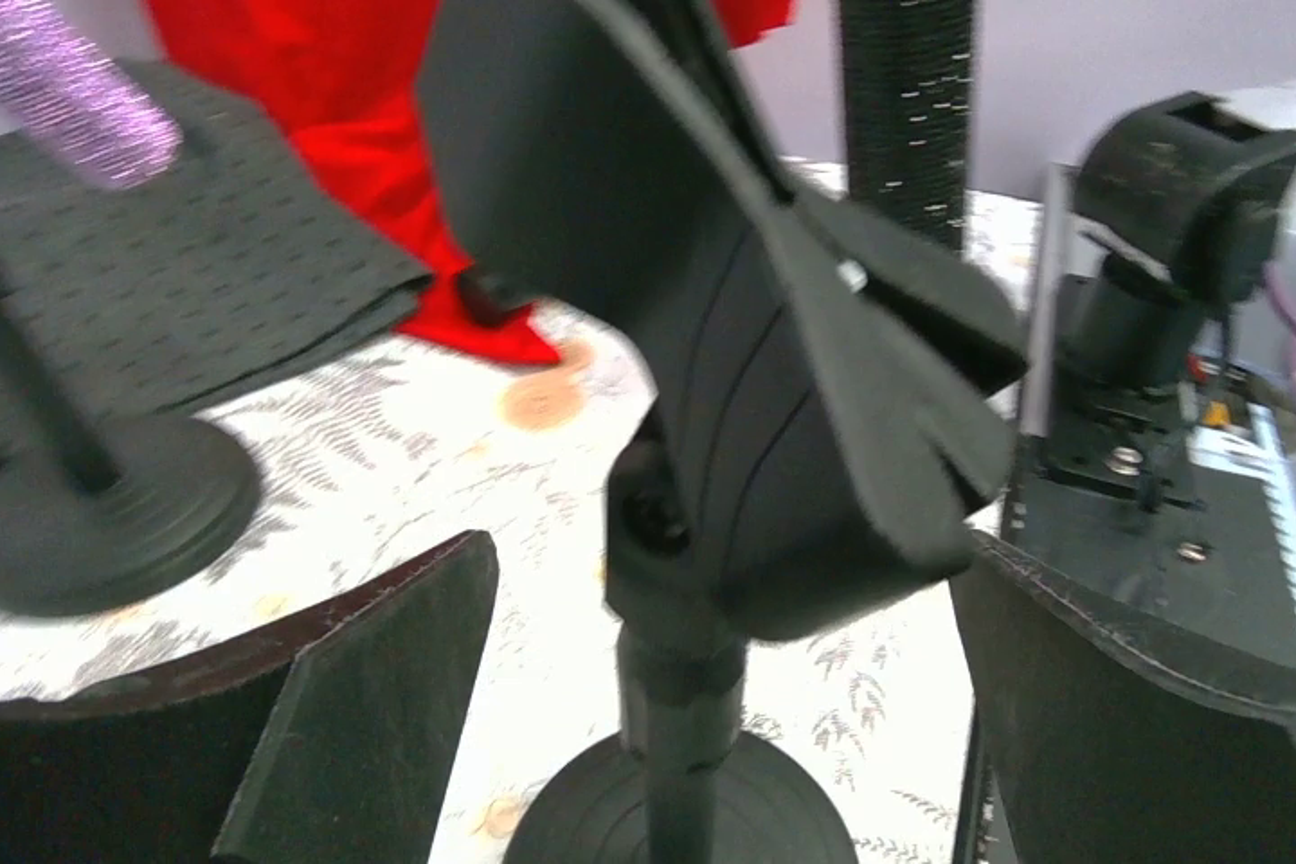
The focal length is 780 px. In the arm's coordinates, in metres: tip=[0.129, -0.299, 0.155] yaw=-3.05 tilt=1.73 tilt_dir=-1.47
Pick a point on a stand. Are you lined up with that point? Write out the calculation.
Stand: pixel (107, 517)
Spot straight below the gripper: (711, 832)
Offset right in the image: about -0.248 m
Offset up in the image: about 0.112 m
Image right, in the arm's axes = (cos(yaw), sin(yaw)) = (cos(-3.05), sin(-3.05)) = (-0.996, -0.091)
Image up, in the arm's axes = (-sin(yaw), cos(yaw)) = (0.091, -0.996)
Move = offset right * image right + offset up * image up = -0.248 * (-0.996, -0.091) + 0.112 * (0.091, -0.996) = (0.257, -0.089) m
Goal = tip + move = (0.129, -0.299) + (0.257, -0.089) = (0.386, -0.388) m
Length of the move = sqrt(0.257^2 + (-0.089)^2) = 0.272 m
Lined up (within 0.02 m)? 0.272 >= 0.02, so no
